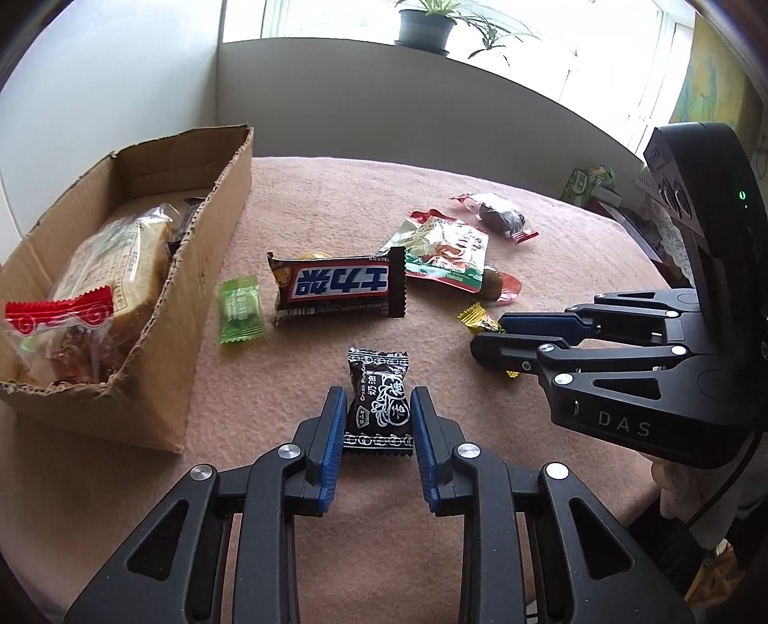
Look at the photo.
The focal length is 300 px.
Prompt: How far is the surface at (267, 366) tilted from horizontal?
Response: 0 degrees

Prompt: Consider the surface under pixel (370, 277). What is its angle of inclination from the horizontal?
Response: 39 degrees

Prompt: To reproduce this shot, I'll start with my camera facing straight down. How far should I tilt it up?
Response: 43 degrees

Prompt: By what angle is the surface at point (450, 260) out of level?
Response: 13 degrees

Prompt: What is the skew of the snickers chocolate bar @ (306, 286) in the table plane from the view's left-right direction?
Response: 19 degrees

